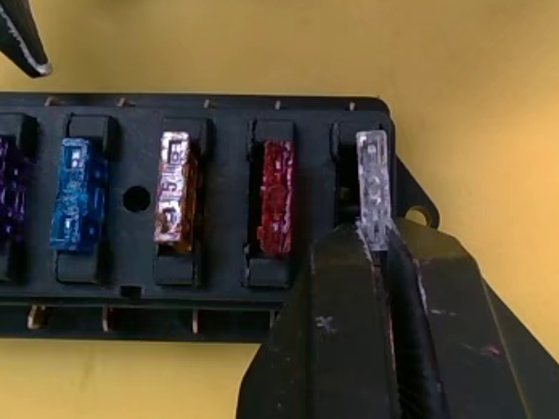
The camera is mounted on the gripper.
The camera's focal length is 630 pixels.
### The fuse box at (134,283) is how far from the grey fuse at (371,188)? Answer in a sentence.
The distance of the grey fuse at (371,188) from the fuse box at (134,283) is about 4.4cm.

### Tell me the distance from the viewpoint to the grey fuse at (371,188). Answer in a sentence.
The grey fuse at (371,188) appears at a camera distance of 10.7cm.

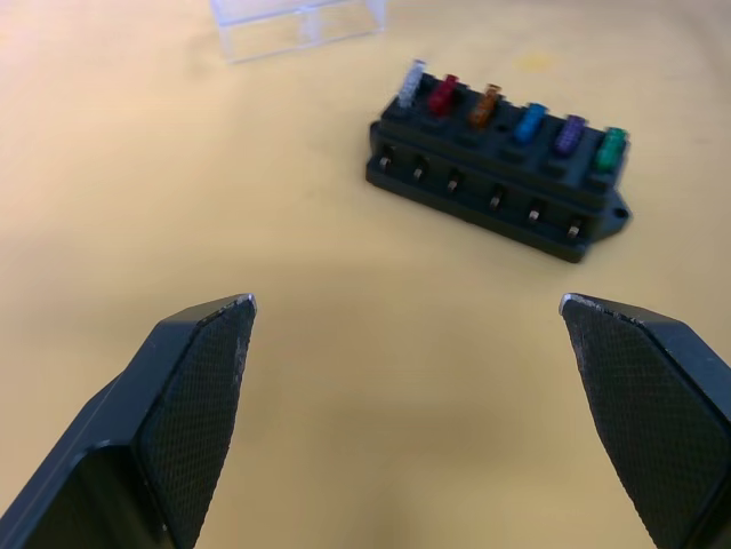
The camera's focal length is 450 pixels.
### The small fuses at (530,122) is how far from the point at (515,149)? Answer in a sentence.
The distance of the point at (515,149) from the small fuses at (530,122) is about 1.5cm.

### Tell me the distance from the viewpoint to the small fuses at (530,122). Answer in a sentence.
The small fuses at (530,122) appears at a camera distance of 17.7cm.

